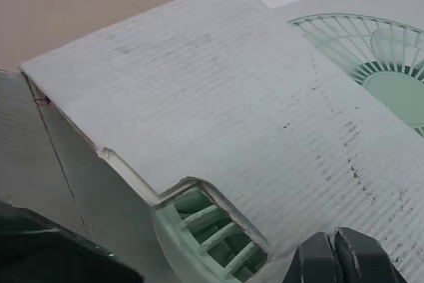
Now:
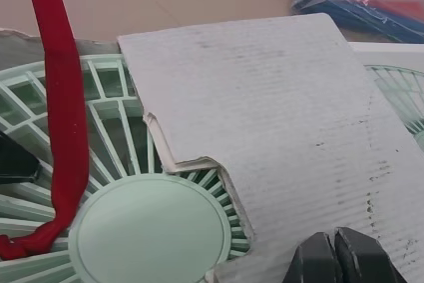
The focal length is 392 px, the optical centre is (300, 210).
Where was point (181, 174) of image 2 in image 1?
moved
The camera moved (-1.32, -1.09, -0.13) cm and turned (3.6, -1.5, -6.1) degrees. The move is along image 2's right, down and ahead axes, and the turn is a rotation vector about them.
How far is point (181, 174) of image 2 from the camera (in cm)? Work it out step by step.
In image 1: it moved, so can't triangulate
Depth by eye ≈ 11.2 cm
